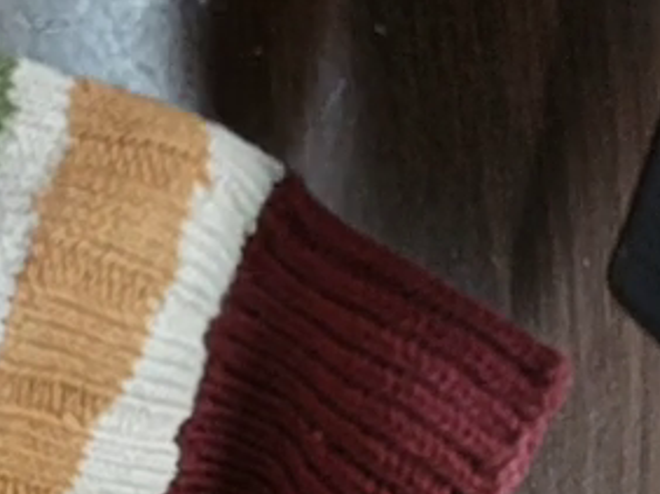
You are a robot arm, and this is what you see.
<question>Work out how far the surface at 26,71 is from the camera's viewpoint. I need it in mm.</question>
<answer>Approximately 74mm.</answer>
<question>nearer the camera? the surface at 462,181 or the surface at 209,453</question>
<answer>The surface at 209,453.</answer>
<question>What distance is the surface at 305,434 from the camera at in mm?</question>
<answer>Approximately 83mm.</answer>
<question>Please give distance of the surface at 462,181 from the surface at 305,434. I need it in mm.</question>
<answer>Approximately 49mm.</answer>
